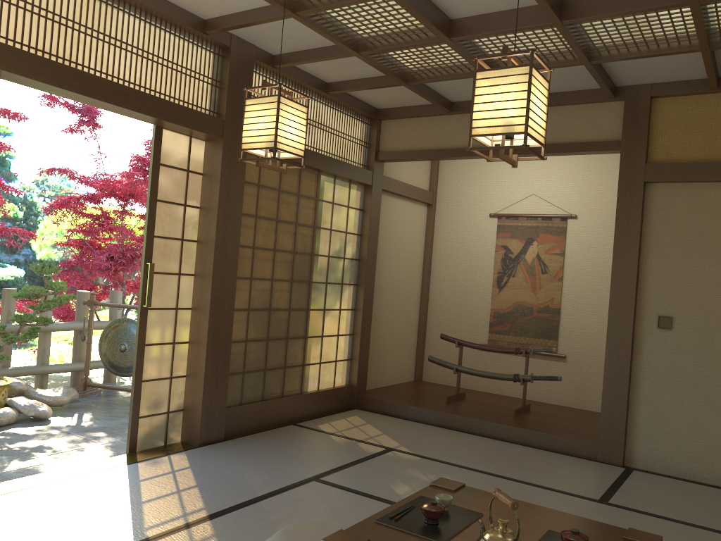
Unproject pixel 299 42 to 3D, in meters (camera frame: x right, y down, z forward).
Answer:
(-0.45, -1.68, 4.60)

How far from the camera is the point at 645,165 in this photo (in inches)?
192

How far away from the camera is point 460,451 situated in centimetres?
489

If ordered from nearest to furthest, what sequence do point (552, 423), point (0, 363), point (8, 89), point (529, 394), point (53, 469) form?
point (53, 469) < point (552, 423) < point (0, 363) < point (529, 394) < point (8, 89)

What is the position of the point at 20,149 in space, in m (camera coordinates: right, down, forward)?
(-5.15, -1.83, 9.45)

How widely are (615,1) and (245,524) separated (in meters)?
3.48

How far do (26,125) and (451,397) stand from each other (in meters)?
7.65

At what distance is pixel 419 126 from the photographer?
19.9 feet

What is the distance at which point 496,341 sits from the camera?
692cm

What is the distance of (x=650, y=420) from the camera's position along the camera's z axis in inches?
190

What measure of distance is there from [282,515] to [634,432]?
2.99 m

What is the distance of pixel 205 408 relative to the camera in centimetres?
454

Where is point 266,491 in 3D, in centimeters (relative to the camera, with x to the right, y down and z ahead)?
(-56, 130, 369)

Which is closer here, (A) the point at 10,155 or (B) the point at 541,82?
(B) the point at 541,82

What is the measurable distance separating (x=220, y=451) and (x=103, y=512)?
4.11 ft

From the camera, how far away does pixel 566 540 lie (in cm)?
230

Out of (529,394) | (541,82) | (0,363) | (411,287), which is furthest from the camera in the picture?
(411,287)

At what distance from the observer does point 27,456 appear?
4.31 meters

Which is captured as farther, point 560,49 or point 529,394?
point 529,394

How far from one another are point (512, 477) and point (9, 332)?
173 inches

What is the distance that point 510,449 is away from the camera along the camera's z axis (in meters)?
5.08

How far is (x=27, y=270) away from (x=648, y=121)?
884 centimetres

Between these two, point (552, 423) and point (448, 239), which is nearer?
point (552, 423)
